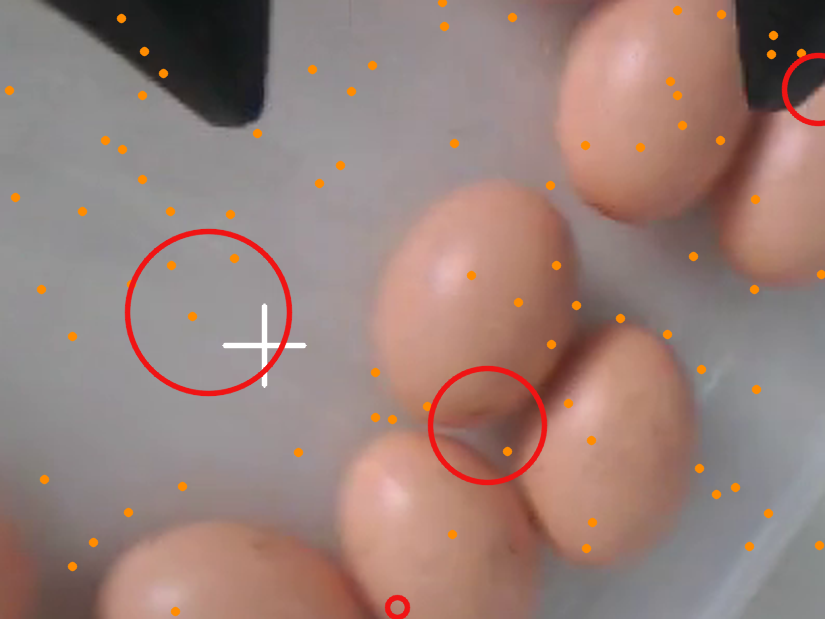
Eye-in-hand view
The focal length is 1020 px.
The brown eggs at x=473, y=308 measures 2 inches across.
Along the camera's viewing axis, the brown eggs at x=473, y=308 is 8 inches out.
